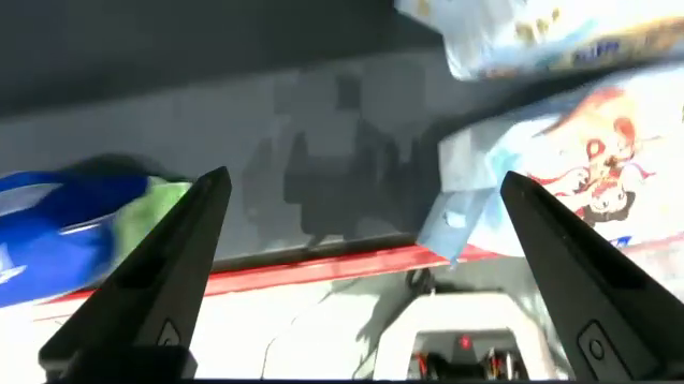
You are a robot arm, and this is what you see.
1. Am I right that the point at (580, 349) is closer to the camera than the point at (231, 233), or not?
yep
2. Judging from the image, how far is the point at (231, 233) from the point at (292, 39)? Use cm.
About 14.5cm, straight-line.
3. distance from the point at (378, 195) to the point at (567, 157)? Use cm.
My estimate is 12.1cm.
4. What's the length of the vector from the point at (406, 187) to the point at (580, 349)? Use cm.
I'd say 16.0cm.
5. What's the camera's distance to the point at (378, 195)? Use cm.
Its depth is about 24.1cm.
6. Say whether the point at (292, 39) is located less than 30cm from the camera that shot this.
yep
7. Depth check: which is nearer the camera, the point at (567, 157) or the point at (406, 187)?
the point at (567, 157)
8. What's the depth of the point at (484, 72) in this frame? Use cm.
That's 23.5cm.
